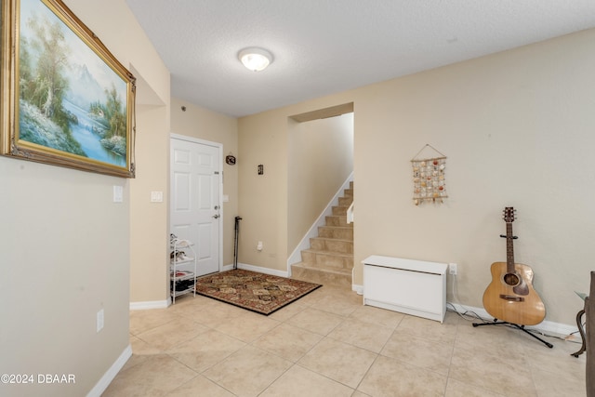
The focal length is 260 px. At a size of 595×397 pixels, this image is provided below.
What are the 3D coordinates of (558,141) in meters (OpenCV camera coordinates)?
(2.30, -0.50, 2.32)

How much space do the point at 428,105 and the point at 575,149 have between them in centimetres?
129

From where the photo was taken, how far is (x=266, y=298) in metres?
3.10

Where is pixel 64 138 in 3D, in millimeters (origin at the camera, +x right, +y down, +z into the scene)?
(-1103, -282, 1246)

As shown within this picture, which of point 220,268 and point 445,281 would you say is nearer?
point 445,281

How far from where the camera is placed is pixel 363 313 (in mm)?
2736

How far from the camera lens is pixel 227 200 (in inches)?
175

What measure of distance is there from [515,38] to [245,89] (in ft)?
9.27

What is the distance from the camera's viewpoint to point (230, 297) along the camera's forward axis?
10.3 feet

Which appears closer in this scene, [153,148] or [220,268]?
[153,148]

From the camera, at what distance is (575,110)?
7.41ft

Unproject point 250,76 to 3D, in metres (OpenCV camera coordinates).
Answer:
(-0.55, -1.42, 3.06)

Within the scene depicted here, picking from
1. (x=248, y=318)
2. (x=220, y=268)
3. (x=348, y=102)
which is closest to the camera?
(x=248, y=318)

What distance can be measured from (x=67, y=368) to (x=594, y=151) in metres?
3.91

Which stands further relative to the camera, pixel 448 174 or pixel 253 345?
pixel 448 174

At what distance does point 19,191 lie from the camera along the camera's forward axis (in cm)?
103

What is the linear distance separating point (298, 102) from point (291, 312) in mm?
2856

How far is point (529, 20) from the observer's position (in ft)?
6.89

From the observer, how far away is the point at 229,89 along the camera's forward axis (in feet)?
11.2

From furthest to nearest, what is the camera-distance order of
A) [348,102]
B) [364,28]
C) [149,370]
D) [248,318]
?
1. [348,102]
2. [248,318]
3. [364,28]
4. [149,370]

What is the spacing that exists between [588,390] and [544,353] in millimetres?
1277

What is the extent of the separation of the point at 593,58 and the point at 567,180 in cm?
104

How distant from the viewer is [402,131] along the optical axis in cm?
307
